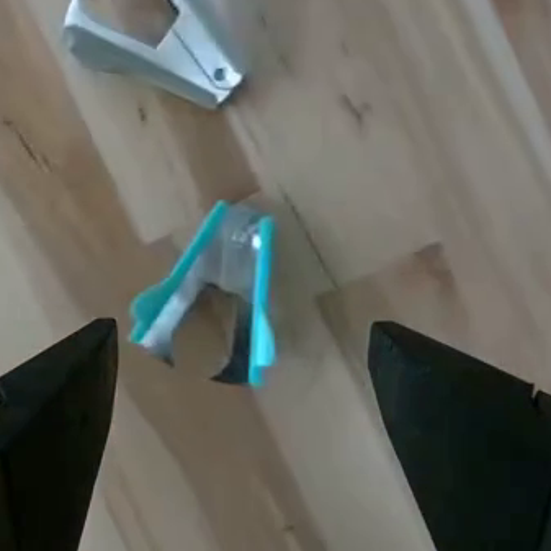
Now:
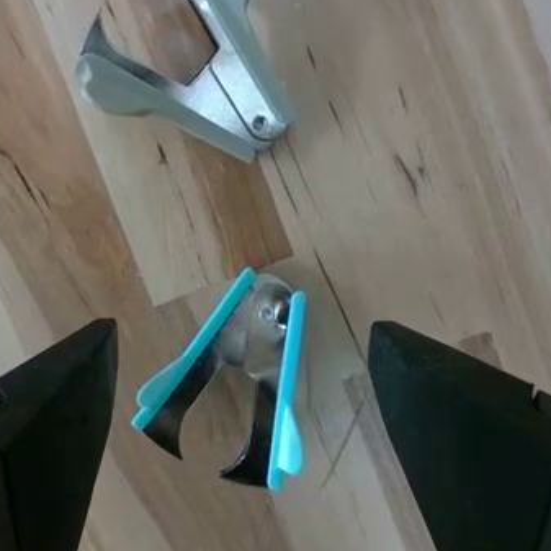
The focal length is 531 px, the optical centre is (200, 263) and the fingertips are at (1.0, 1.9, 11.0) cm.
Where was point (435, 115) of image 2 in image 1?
[374, 58]
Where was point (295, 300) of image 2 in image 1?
[263, 227]
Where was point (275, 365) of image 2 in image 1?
[250, 284]
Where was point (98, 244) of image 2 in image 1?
[94, 196]
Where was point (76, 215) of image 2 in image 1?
[72, 172]
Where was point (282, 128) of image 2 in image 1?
[239, 78]
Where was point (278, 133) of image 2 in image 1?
[236, 82]
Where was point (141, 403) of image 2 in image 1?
[136, 315]
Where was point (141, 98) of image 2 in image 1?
[118, 60]
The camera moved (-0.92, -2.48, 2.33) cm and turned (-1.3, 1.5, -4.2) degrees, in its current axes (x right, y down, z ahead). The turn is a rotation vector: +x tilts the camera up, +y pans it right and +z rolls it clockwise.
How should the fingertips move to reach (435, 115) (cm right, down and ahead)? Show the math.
In image 1: (374, 58)
Lens distortion: small
With the camera's turn undone = (374, 58) rotated by (1.3, -1.5, 4.2) degrees = (375, 59)
Parallax in x = 375 - 435 = -60 px
Pixels from centre = 375 - 200 = 175 px
Depth = (focal length * move right - pixels from centre * move ahead) / parallax = (531 * (-0.92) - 175 * 2.33) / (-60) = (-488.52 - 407.75) / (-60) = -896.27 / (-60) = 14.9 cm
Right of the camera = (x - centre x) * depth / focal length = (435 - 200) * 14.9 / 531 = 6.6 cm
Down from the camera = (y - centre y) * depth / focal length = (115 - 263) * 14.9 / 531 = -4.2 cm
From the fingertips = (right, down, depth) - fingertips = (6.6, -4.2, 14.9) - (1.0, 1.9, 11.0) = (5.6, -6.1, 3.9) cm
Would closing now pinch that exact spot? no
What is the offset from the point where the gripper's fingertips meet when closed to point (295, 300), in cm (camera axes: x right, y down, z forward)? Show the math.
In image 1: (263, 227)
Lens distortion: small
With the camera's turn undone = (263, 227) rotated by (1.3, -1.5, 4.2) degrees = (252, 219)
Parallax in y = 219 - 300 = -81 px
Pixels from centre = 219 - 263 = -44 px
Depth = (focal length * move down - pixels from centre * move ahead) / parallax = (531 * (-2.48) - (-44) * 2.33) / (-81) = (-1316.88 - (-102.52)) / (-81) = -1214.36 / (-81) = 15.0 cm
Right of the camera = (x - centre x) * depth / focal length = (295 - 200) * 15.0 / 531 = 2.7 cm
Down from the camera = (y - centre y) * depth / focal length = (300 - 263) * 15.0 / 531 = 1.0 cm
From the fingertips = (right, down, depth) - fingertips = (2.7, 1.0, 15.0) - (1.0, 1.9, 11.0) = (1.7, -0.9, 4.0) cm
Would closing now pinch that exact spot? no
